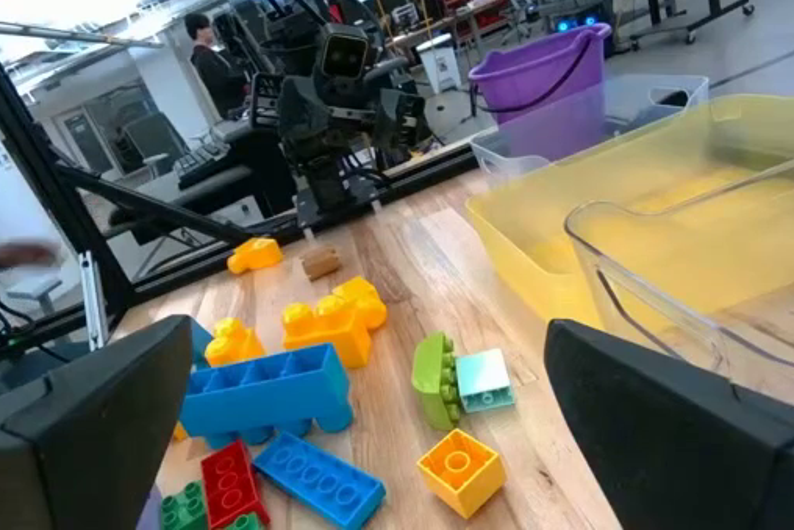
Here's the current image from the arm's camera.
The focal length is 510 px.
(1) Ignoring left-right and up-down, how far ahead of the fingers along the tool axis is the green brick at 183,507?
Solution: The green brick at 183,507 is 0.146 m ahead.
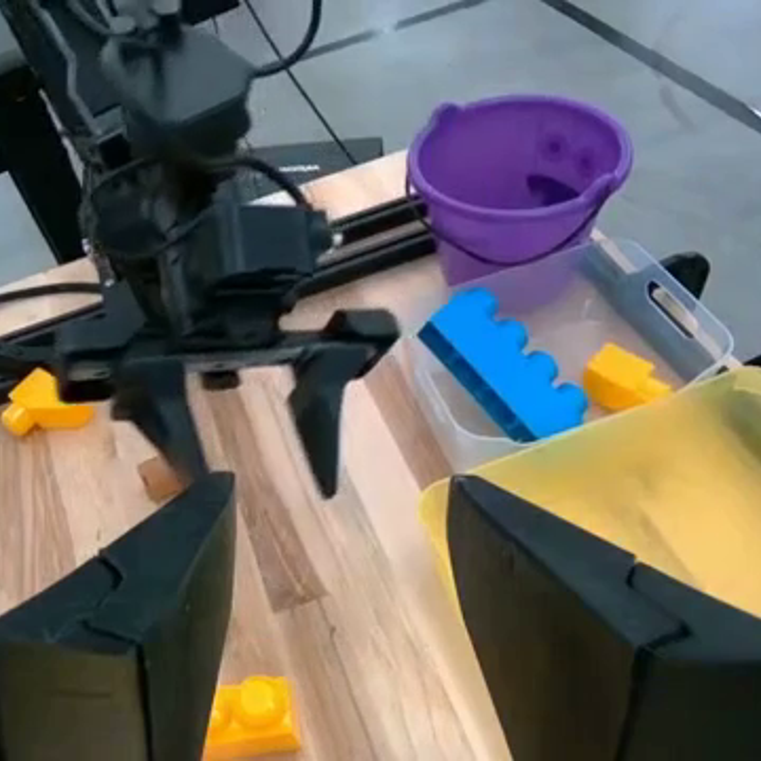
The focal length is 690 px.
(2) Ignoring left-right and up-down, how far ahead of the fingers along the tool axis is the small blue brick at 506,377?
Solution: The small blue brick at 506,377 is 0.377 m ahead.
